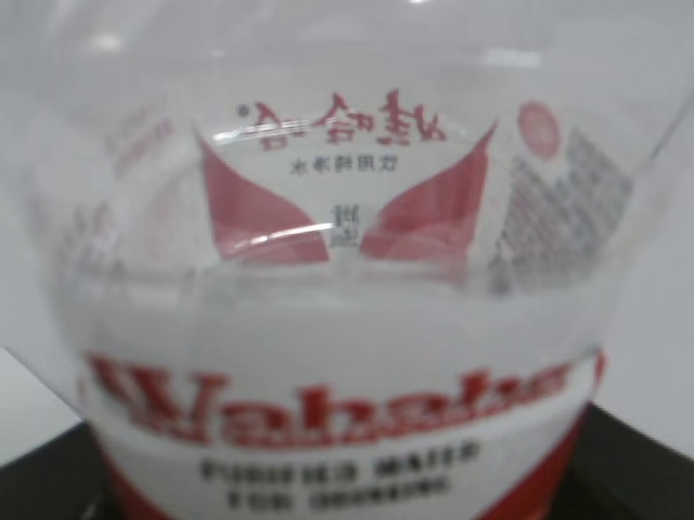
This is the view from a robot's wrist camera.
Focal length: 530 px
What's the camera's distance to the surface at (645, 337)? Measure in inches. It's 11.4 in away.
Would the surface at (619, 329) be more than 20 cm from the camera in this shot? yes
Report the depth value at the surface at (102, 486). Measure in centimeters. Around 6.1 cm.
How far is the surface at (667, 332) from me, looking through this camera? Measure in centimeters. Roughly 28.7 cm from the viewpoint.
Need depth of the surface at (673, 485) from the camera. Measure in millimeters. Roughly 60 mm.
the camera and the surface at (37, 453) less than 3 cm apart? no
